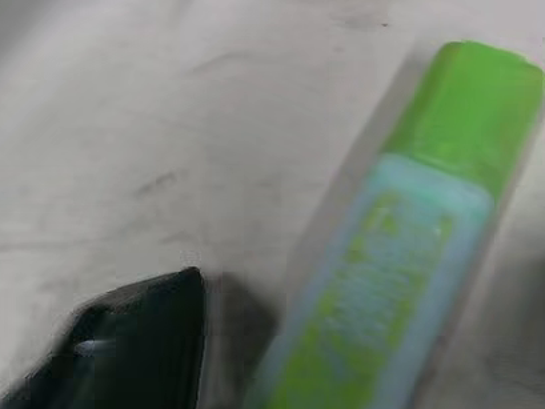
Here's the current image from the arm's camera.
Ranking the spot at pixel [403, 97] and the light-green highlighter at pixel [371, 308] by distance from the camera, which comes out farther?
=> the spot at pixel [403, 97]
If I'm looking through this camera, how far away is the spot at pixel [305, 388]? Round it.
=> about 8 cm
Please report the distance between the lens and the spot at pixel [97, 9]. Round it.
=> about 16 cm
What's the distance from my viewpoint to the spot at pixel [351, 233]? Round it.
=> about 10 cm
